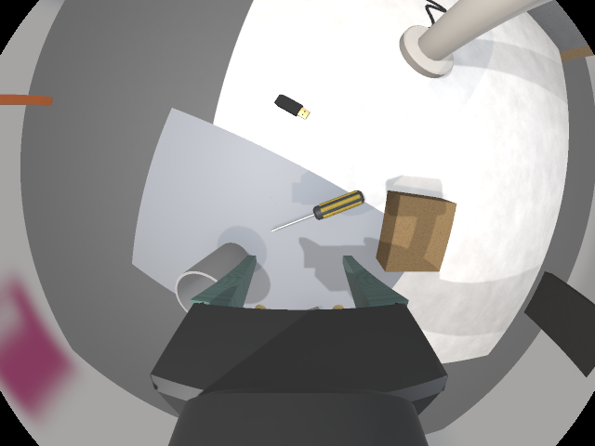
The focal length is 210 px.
dist the box seen at [415, 232] to the screwdriver seen at [332, 207]:
0.11 m.
closer: the cup seen at [208, 268] or the spot at [271, 111]:
The cup seen at [208, 268].
distance between the spot at [441, 341] and the plug seen at [291, 106]:
0.56 m.
range to the spot at [441, 341]:
0.36 m.
